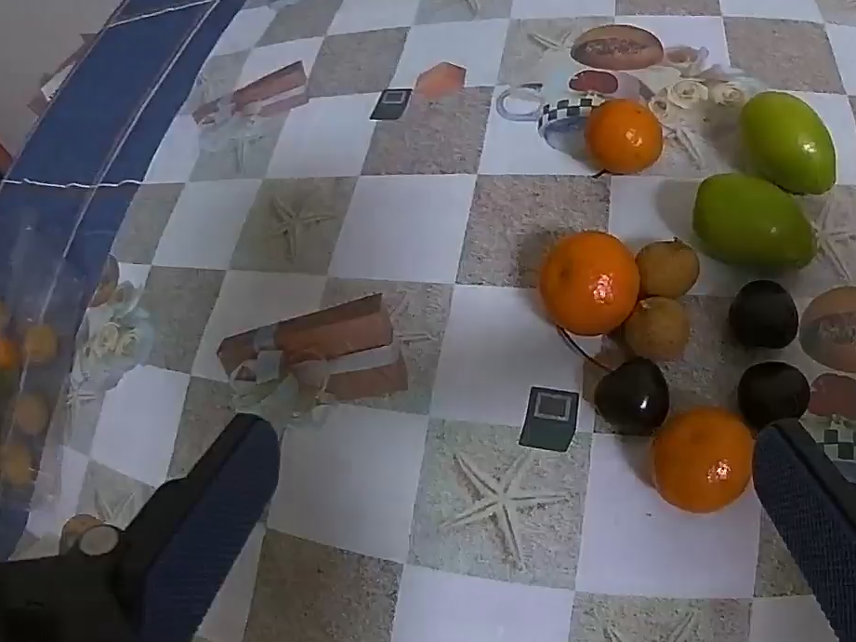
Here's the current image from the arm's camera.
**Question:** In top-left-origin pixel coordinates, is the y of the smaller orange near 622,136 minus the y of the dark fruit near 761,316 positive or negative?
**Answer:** negative

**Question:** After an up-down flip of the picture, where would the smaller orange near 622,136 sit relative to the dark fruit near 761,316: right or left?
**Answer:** left

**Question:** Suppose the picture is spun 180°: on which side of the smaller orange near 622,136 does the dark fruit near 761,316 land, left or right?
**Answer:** left

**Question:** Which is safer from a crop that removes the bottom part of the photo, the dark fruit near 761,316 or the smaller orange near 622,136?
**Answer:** the smaller orange

